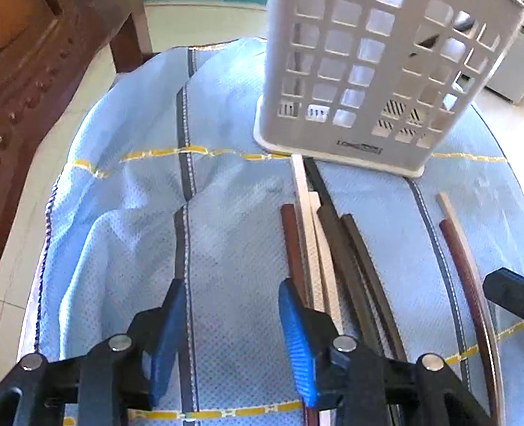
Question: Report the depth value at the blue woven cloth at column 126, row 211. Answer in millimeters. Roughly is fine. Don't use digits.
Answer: One hundred sixty-five millimetres.

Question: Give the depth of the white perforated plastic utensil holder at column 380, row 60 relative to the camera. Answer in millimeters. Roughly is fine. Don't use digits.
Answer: One hundred thirty-eight millimetres.

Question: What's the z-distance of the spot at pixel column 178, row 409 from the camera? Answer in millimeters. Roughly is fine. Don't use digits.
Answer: One hundred seventeen millimetres.

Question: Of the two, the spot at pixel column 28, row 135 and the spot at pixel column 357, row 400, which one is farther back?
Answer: The spot at pixel column 28, row 135.

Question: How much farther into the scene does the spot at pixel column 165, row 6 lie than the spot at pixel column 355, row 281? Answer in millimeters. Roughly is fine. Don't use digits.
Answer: One thousand forty millimetres.

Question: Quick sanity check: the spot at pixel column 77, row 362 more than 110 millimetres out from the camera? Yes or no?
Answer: No.

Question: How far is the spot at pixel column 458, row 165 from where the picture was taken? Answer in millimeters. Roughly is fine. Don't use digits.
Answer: Two hundred thirty millimetres.

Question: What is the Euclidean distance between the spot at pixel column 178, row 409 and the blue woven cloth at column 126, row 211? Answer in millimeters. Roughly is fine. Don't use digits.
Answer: One hundred fourteen millimetres.

